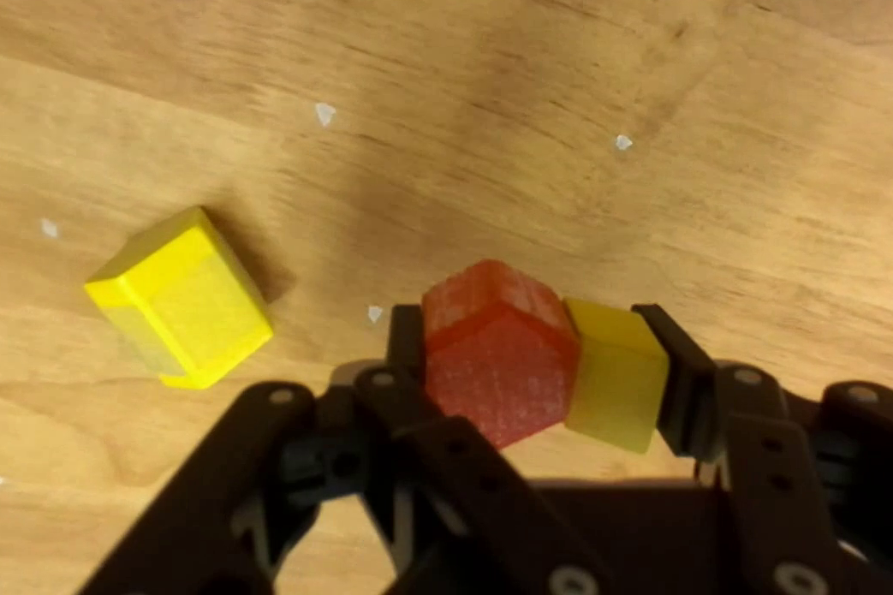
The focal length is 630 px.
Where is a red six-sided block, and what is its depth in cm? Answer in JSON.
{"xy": [497, 324], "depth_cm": 13.9}
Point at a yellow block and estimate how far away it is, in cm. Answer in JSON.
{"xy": [173, 292], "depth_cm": 17.1}
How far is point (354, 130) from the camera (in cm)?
19.2
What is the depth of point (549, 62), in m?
0.189
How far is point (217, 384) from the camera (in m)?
0.227
